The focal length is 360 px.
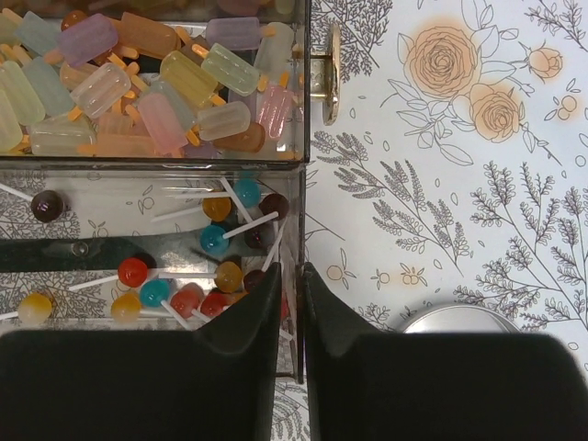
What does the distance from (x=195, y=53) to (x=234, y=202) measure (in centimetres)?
7.6

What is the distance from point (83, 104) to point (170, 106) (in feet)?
0.133

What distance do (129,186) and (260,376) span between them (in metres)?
0.146

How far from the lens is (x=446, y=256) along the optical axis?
19.8cm

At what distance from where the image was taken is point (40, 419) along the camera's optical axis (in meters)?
0.030

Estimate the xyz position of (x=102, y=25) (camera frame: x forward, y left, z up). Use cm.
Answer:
(16.5, 8.9, 9.2)

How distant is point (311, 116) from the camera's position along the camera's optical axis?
0.619 ft

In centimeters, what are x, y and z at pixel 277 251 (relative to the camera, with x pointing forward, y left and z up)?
(19.2, 0.9, -1.4)

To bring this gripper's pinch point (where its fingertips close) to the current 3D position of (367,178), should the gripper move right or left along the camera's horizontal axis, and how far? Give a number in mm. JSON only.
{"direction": "right", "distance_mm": 41}

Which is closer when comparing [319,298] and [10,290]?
[319,298]

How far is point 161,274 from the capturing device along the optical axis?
190 millimetres

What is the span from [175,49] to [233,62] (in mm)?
29

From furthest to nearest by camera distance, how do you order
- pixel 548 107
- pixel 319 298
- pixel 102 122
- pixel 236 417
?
pixel 548 107 → pixel 102 122 → pixel 319 298 → pixel 236 417

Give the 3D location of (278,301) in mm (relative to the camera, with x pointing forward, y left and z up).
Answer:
(124, 5, -27)

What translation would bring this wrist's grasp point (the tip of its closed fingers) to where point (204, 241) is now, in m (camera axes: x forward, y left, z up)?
(0.032, 0.044, 0.011)

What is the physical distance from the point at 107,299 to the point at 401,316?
0.158m

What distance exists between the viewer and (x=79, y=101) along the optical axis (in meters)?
0.169

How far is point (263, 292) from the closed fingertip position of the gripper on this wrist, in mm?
41

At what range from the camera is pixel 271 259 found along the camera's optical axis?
0.629ft

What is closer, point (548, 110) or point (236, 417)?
point (236, 417)

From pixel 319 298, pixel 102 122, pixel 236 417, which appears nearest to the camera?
pixel 236 417

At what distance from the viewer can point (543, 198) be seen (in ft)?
0.651

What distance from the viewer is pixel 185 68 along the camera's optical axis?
0.570ft

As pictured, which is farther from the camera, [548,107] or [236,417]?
[548,107]

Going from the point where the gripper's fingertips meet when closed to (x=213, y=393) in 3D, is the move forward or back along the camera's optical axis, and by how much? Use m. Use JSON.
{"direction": "back", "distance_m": 0.102}

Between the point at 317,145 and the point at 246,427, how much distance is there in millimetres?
147

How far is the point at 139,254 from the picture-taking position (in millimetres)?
188
